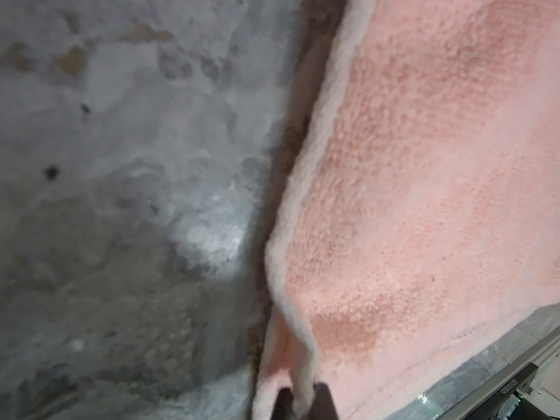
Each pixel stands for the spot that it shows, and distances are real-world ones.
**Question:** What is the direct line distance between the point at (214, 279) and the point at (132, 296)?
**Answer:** About 1.9 centimeters

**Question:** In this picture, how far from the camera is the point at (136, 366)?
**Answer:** About 8.2 centimeters

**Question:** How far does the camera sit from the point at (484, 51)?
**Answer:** About 8.5 centimeters

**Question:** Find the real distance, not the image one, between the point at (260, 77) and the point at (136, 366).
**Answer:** About 6.8 centimeters

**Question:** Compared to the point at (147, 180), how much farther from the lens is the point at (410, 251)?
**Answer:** About 4.6 centimeters

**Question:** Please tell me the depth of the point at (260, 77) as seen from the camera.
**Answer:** About 7.2 centimeters

